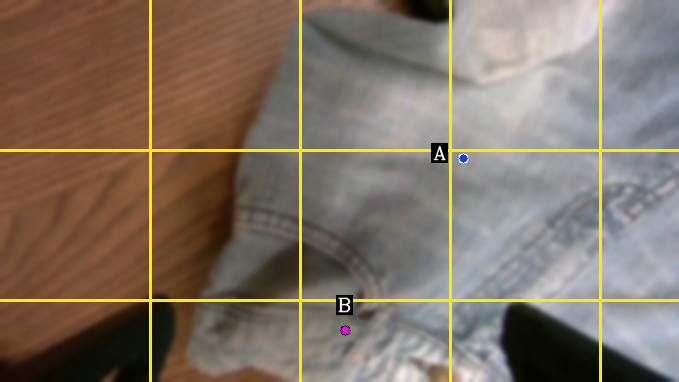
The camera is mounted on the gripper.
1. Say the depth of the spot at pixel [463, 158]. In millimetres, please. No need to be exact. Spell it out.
One hundred ninety-six millimetres.
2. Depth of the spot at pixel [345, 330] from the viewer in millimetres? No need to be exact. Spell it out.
Two hundred four millimetres.
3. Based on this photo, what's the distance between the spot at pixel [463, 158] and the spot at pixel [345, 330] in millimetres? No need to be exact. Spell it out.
One hundred twenty-two millimetres.
